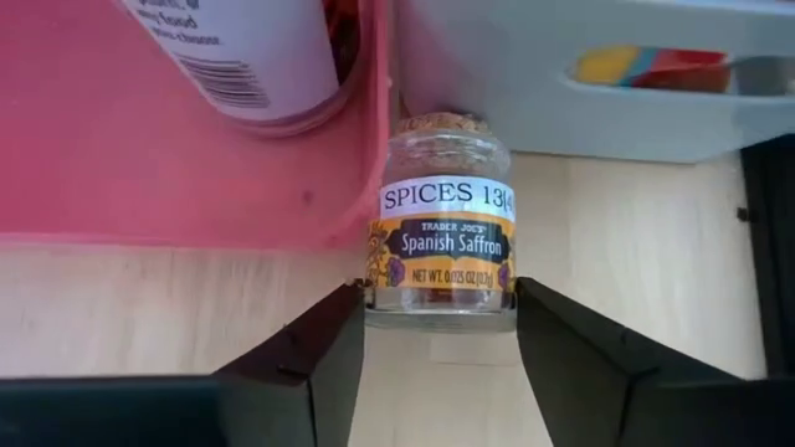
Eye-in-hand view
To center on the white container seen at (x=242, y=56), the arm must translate left.
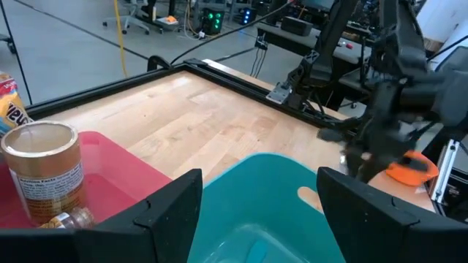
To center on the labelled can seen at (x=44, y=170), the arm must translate left.
